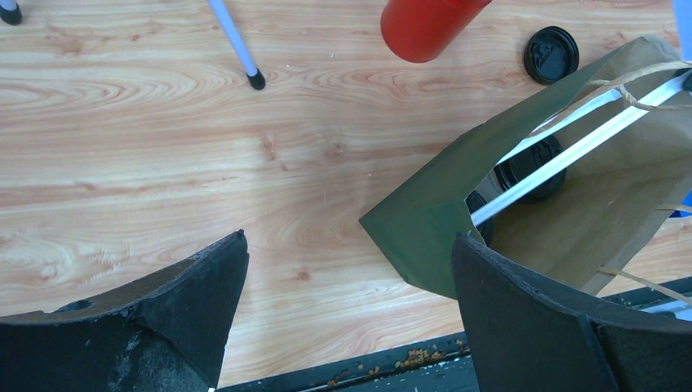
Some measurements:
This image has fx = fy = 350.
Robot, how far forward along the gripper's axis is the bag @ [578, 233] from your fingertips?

Around 0.091 meters.

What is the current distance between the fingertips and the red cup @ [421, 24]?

Around 0.382 meters.

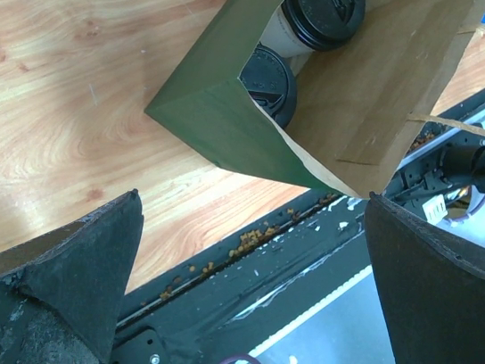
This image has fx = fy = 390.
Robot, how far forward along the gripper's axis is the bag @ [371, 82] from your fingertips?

Around 0.155 meters.

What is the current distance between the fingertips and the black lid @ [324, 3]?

Around 0.260 meters.

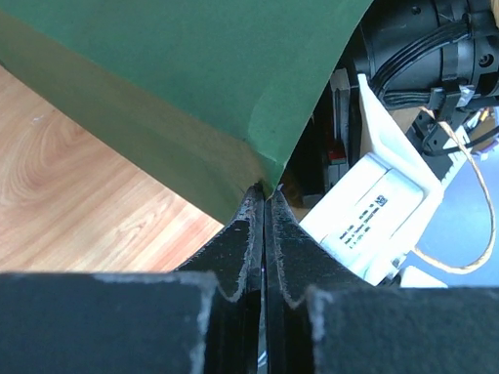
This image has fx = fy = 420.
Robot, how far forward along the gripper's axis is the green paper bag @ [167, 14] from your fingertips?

Around 0.046 meters.

